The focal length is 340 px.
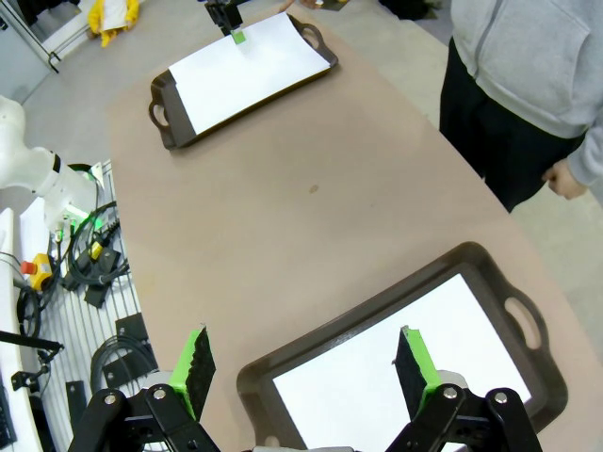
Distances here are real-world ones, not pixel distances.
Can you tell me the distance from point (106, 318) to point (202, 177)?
32.7cm

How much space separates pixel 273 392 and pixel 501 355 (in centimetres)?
28.2

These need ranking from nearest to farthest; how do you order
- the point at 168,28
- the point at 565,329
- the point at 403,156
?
the point at 565,329 → the point at 403,156 → the point at 168,28

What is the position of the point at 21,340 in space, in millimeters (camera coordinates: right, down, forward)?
(-506, 193, 472)

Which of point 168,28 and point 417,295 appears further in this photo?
point 168,28

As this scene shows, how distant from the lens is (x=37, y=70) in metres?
2.618

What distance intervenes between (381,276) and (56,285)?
705 mm

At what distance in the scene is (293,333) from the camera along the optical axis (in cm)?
41.7

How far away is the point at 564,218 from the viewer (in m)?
1.012

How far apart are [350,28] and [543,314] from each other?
6.286ft

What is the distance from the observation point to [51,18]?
2.344m

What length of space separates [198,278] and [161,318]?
84 millimetres

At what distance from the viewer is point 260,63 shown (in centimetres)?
61.3

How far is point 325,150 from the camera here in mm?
502

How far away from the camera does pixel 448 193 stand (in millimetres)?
428

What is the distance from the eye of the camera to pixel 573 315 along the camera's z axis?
319 mm

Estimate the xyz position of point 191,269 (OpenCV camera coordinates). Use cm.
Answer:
(-15.1, 4.9, 49.2)

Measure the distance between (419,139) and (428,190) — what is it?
0.280 feet

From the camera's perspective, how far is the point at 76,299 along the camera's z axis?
62.9 cm

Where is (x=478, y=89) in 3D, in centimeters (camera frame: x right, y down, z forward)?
(30.5, -24.2, 47.6)

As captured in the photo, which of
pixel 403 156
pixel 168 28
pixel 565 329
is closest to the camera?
pixel 565 329

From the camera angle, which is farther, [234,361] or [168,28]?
[168,28]
